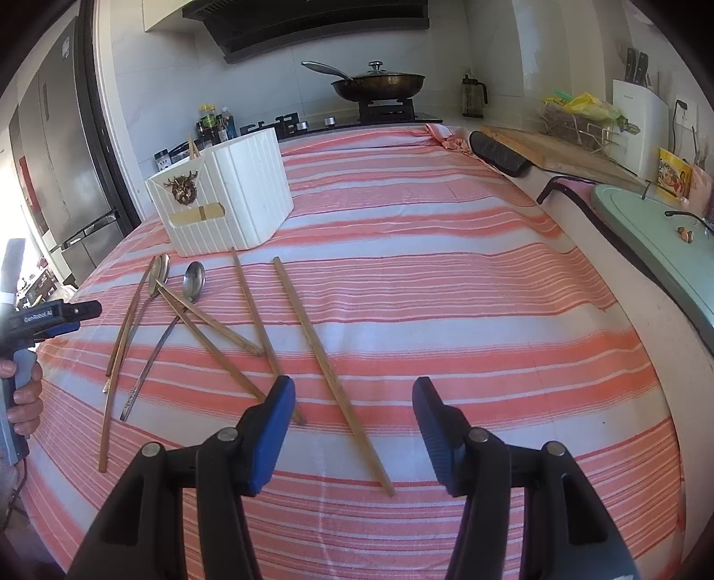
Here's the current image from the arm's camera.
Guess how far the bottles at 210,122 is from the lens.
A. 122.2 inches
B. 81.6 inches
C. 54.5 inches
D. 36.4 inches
D.

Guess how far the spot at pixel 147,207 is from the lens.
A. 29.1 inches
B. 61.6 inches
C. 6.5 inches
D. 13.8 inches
A.

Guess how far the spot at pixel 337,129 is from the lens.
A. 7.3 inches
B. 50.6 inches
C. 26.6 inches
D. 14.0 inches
C.

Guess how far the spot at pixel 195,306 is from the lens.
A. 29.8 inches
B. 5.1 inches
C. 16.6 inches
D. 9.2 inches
D.

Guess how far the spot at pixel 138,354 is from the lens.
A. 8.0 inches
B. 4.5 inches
A.

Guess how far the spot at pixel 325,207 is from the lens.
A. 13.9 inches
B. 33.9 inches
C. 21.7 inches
A.

